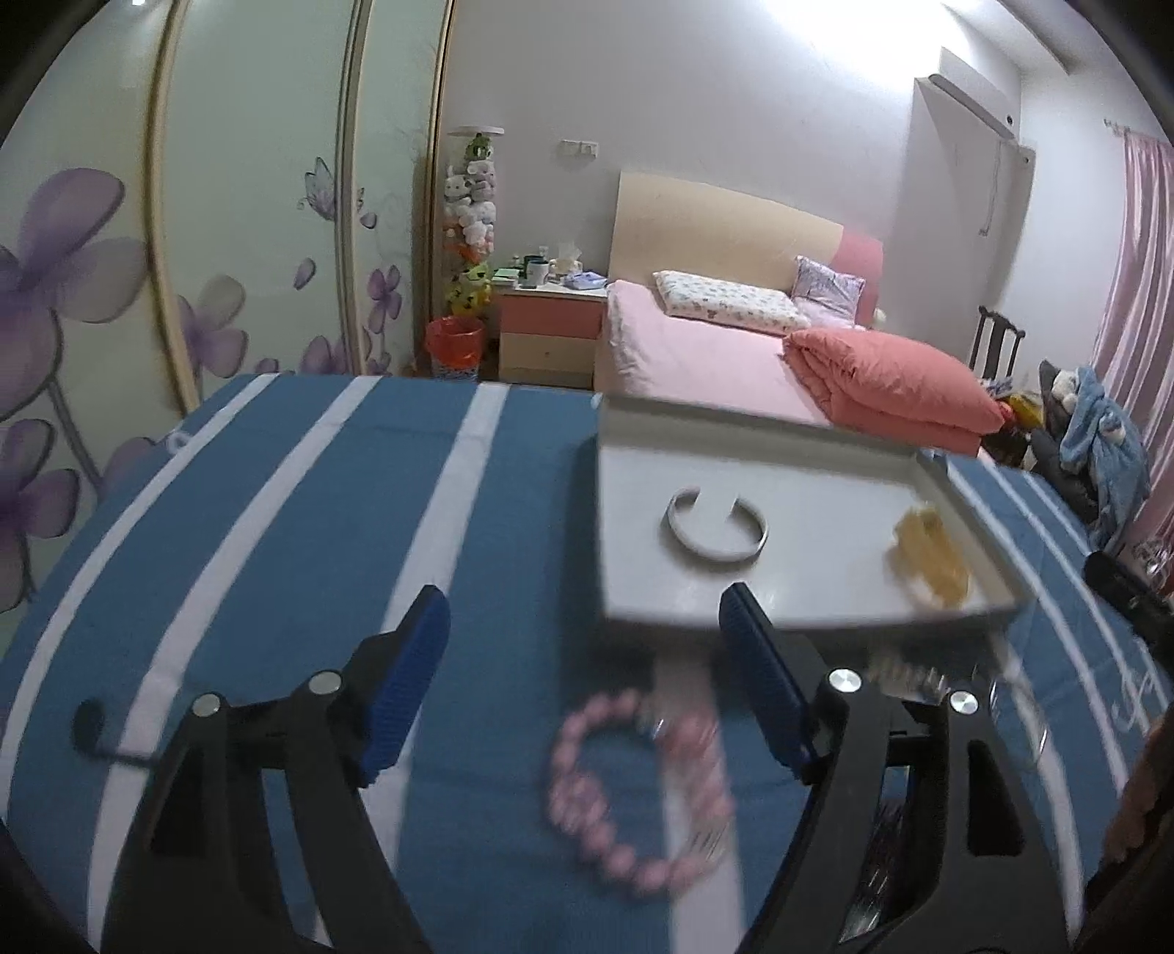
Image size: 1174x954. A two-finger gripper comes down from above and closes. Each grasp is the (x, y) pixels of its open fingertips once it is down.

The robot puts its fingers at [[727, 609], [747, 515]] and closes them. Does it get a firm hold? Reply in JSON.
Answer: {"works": false, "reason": "finger_hits_object"}

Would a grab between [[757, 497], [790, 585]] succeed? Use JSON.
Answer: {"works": false, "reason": "slips"}

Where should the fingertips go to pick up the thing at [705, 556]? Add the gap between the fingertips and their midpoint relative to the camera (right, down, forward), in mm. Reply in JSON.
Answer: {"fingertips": [[652, 505], [778, 556]], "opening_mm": 88, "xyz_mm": [81, 33, 274]}

